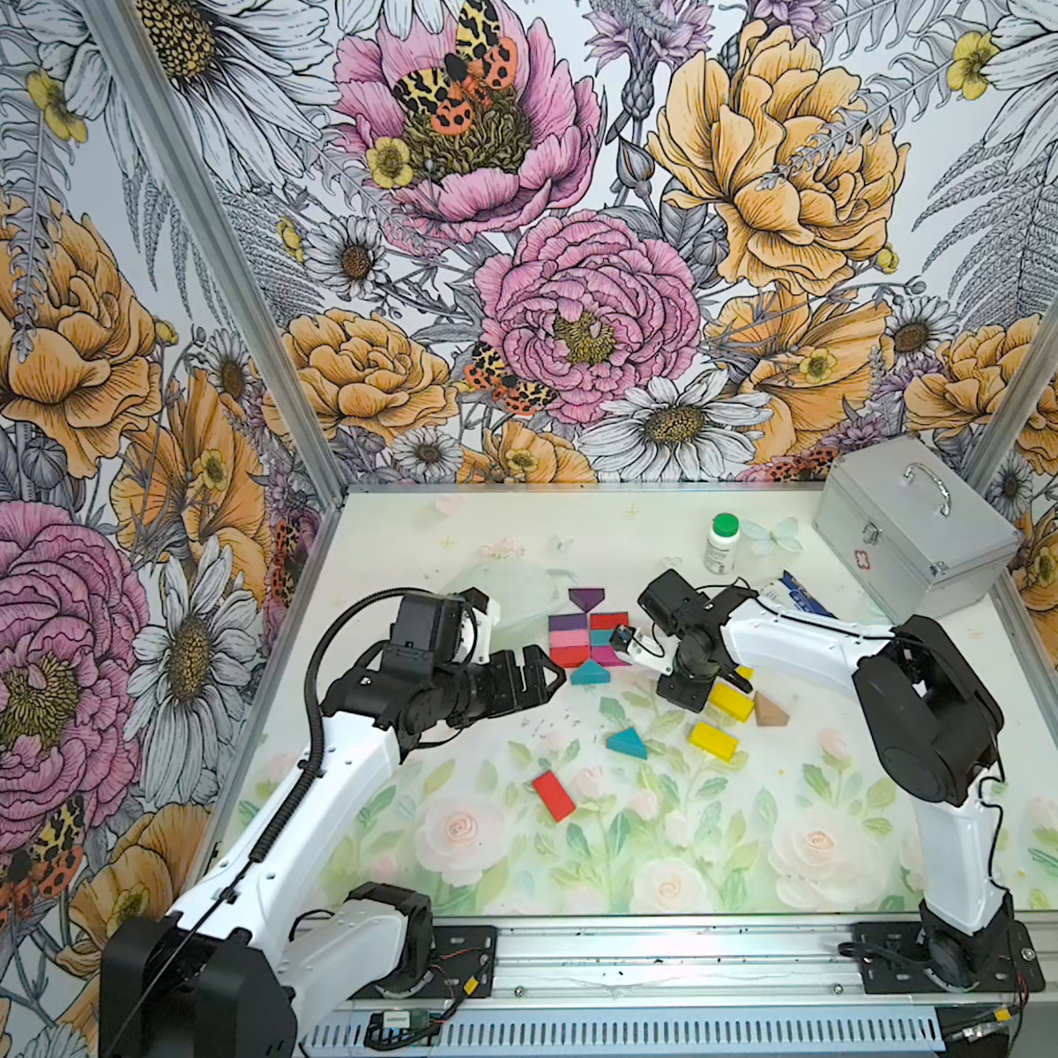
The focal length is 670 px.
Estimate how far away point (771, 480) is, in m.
1.286
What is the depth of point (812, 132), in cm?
82.8
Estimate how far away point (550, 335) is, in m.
1.040
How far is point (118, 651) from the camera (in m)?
0.745
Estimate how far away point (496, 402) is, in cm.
113.3
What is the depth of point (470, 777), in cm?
89.6
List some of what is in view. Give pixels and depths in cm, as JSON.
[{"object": "purple triangular block", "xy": [585, 598], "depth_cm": 105.9}, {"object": "teal triangle lower cluster", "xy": [589, 673], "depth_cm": 97.4}, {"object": "silver metal case", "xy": [910, 521], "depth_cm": 99.3}, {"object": "aluminium front rail", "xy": [564, 964], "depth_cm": 76.6}]
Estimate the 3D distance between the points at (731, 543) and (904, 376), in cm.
40.1
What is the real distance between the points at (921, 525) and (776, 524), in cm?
27.0
